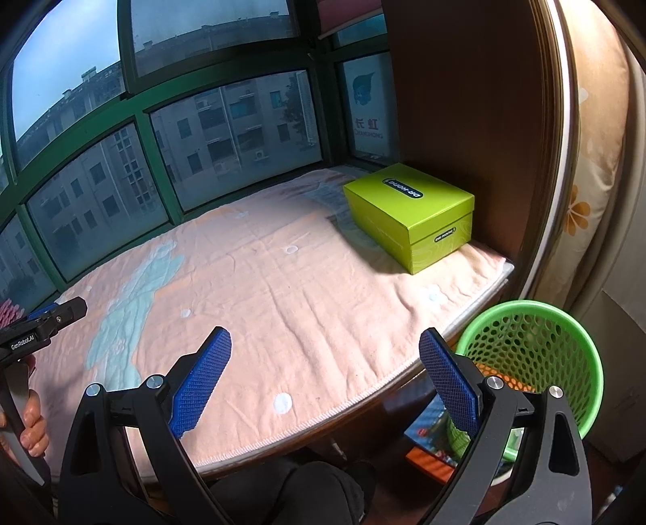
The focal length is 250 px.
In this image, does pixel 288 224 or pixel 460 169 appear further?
pixel 288 224

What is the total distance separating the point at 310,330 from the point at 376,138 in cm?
94.0

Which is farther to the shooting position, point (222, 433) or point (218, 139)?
point (218, 139)

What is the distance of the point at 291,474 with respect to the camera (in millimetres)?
279

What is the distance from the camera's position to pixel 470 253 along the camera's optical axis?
0.354 meters

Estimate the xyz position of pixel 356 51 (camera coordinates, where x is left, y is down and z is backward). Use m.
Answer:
(-0.093, -0.620, -0.536)

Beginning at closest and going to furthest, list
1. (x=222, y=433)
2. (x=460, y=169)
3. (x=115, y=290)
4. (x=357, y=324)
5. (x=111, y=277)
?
1. (x=222, y=433)
2. (x=357, y=324)
3. (x=460, y=169)
4. (x=115, y=290)
5. (x=111, y=277)

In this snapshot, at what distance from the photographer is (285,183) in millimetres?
802

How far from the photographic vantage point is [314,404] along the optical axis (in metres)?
0.230

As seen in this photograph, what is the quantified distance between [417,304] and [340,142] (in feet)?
2.436

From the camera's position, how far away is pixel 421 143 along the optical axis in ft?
1.338

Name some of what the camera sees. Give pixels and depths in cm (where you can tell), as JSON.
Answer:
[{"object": "floral curtain", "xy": [585, 194]}, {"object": "dark brown wooden panel", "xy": [477, 101], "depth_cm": 26.0}]

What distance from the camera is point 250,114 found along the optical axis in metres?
0.698

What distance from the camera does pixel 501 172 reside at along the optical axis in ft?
0.944

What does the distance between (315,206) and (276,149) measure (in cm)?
35.8

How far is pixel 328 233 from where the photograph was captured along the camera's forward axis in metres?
0.497

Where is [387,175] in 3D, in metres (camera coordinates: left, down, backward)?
(-0.119, -0.164, -0.442)

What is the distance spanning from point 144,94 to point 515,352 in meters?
1.117
